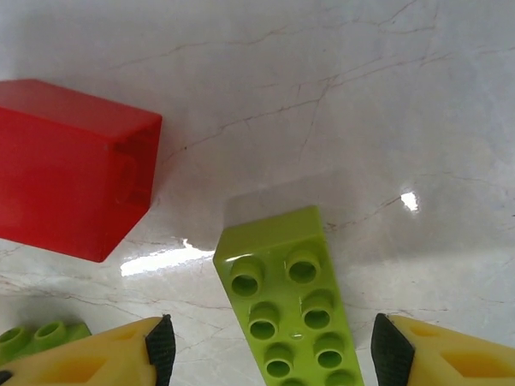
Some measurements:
Q1. Could you check whether the red block at <70, 167> is right or left of the gripper in this image?
A1. left

Q2. Down or up in the picture: which way must the lime green brick at <288, 317> go to end up at the red block at <70, 167>?
A2. up

Q3. Keeping the lime green brick at <288, 317> where it is, which way must the red block at <70, 167> be moved to reach it, right or left?
A3. right

